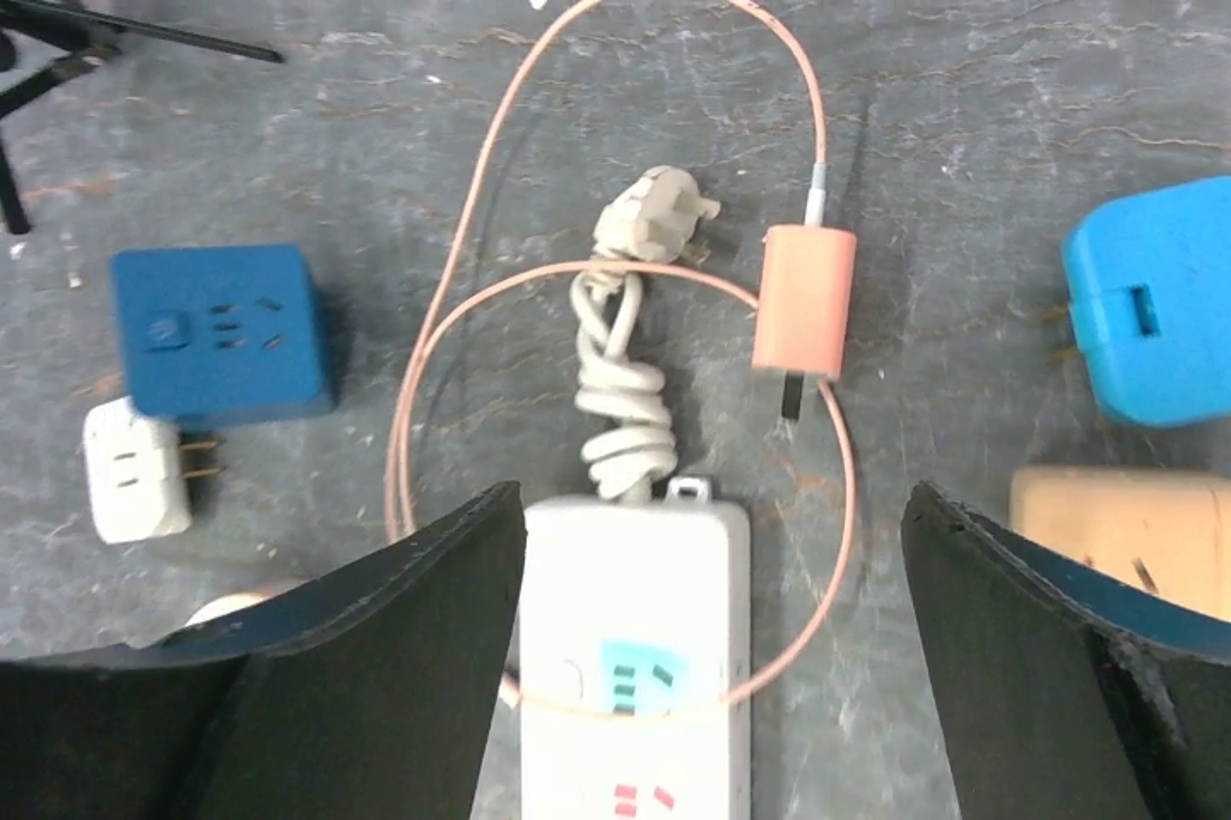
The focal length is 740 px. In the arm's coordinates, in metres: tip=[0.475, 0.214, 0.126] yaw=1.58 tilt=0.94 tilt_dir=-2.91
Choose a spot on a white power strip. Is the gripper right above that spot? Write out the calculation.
White power strip: at (636, 571)
Spot straight below the gripper: (812, 466)
Error right in the picture: about -0.054 m
Error up in the picture: about -0.035 m
Picture right, in the arm's axes = (cos(yaw), sin(yaw)) = (cos(1.58), sin(1.58)) = (-0.009, 1.000)
Picture up, in the arm's axes = (-sin(yaw), cos(yaw)) = (-1.000, -0.009)
Move = error right * picture right + error up * picture up = -0.054 * (-0.009, 1.000) + (-0.035) * (-1.000, -0.009) = (0.035, -0.054) m
New position = tip + move = (0.475, 0.214) + (0.035, -0.054) = (0.510, 0.160) m
Distance to move = sqrt(0.035^2 + (-0.054)^2) = 0.064 m
Lined up (within 0.02 m)? 0.064 >= 0.02, so no
